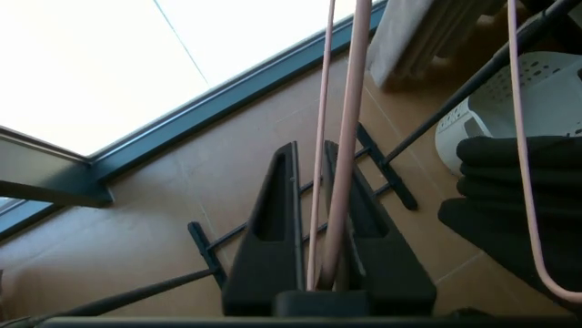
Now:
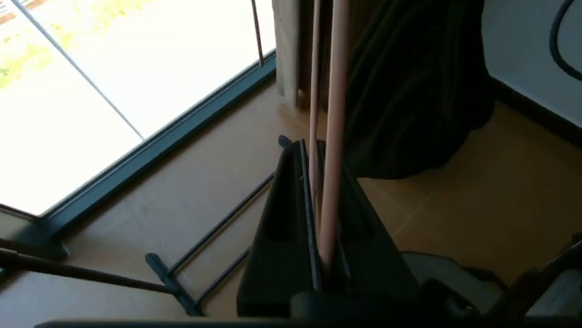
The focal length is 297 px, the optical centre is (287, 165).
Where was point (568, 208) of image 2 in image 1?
out of view
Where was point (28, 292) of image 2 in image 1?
[75, 229]
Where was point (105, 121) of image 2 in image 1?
[165, 68]
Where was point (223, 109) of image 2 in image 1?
[294, 72]
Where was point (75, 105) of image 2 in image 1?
[134, 47]
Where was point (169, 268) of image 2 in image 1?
[210, 243]
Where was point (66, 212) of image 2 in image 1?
[116, 157]
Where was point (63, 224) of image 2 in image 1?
[111, 170]
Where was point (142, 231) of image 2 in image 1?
[187, 195]
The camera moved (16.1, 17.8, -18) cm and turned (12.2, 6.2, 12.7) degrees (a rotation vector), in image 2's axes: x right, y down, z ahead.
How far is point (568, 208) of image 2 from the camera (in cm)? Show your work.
In image 1: out of view, so can't triangulate
Depth ≈ 120.1 cm
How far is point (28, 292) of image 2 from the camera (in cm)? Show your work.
In image 1: (75, 229)
Lens distortion: small
Without the rotation = (75, 229) rotated by (-12.2, -6.2, -12.7) degrees = (29, 369)
Disparity in y = 369 - 292 = 77 px
Pixels from centre = 369 - 165 = 204 px
Depth = (focal length · move down - pixels from centre · move ahead) / disparity = (297 · 17.8 - 204 · (-18)) / 77 = (5286.6 - (-3672)) / 77 = 8958.6 / 77 = 116.3 cm
